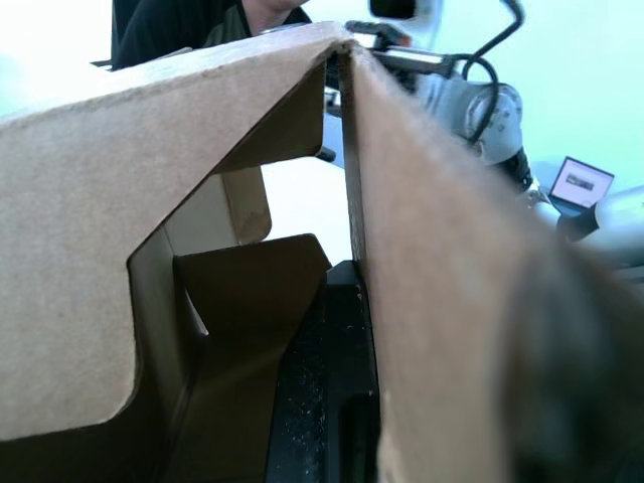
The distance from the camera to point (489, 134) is 32 centimetres.
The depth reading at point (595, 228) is 38 centimetres.
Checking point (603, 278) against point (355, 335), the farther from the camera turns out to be point (355, 335).
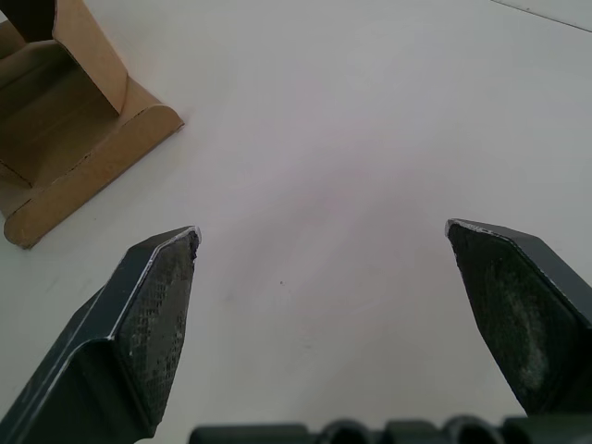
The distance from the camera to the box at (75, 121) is 22 centimetres.
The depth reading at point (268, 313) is 13 centimetres.
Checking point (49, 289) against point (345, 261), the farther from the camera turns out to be point (49, 289).
